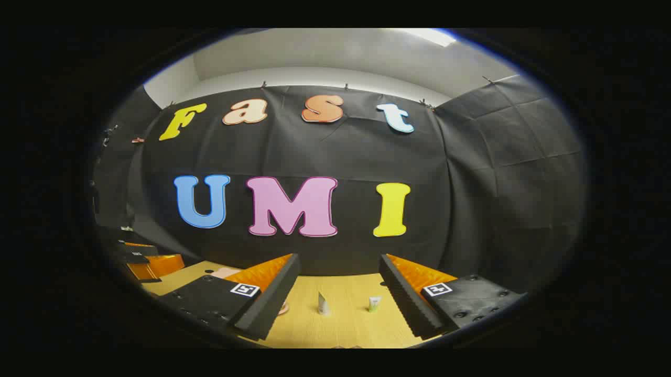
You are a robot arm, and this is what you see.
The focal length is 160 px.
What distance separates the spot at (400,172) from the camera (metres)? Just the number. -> 0.665
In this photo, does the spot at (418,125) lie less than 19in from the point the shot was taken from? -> Nope
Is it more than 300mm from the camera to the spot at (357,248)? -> Yep
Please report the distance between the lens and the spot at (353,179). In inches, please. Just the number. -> 24.9
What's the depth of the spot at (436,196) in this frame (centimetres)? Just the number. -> 71.1
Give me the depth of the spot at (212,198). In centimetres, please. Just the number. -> 53.6
